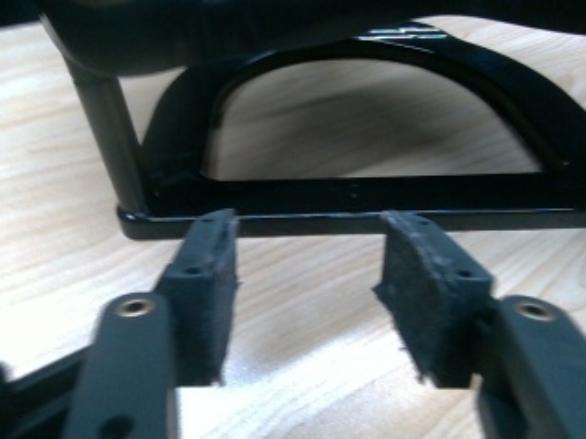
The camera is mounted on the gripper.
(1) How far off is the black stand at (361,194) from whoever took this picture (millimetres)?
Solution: Approx. 200 millimetres.
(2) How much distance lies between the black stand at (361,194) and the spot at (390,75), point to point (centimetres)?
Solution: Approx. 15.2 centimetres.
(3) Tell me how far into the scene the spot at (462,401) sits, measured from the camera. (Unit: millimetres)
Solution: Approx. 141 millimetres.
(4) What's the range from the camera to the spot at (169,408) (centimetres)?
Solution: Approx. 4.9 centimetres.
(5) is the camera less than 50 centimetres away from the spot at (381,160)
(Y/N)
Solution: Y.
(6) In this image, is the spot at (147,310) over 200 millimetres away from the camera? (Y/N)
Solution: N.
